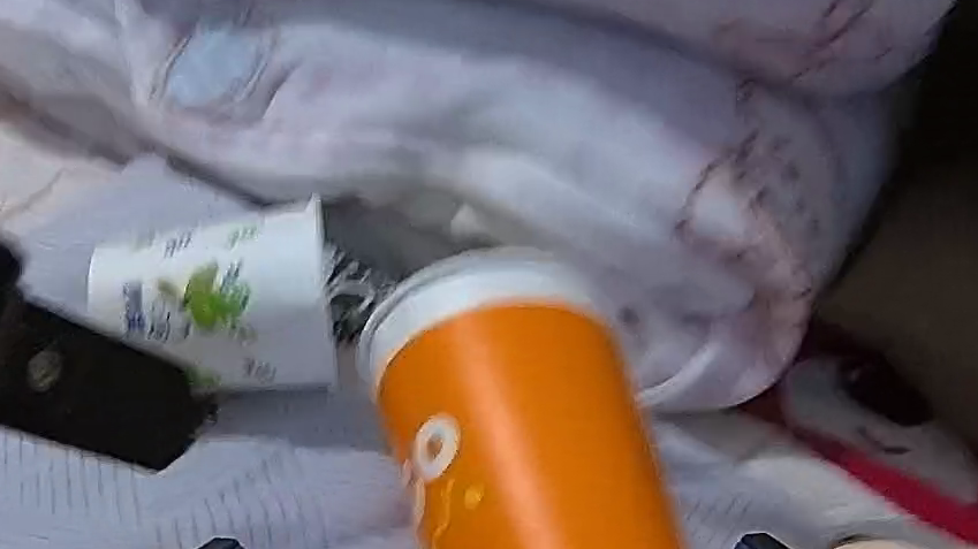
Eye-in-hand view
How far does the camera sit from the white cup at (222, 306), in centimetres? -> From the lens, the white cup at (222, 306) is about 26.3 centimetres away.
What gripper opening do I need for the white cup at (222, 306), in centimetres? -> The white cup at (222, 306) is approximately 5.6 centimetres in width.
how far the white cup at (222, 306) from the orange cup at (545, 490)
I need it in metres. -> As the crow flies, the white cup at (222, 306) to the orange cup at (545, 490) is 0.122 metres.
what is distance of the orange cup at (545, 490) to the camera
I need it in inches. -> The orange cup at (545, 490) is at a depth of 8.2 inches.
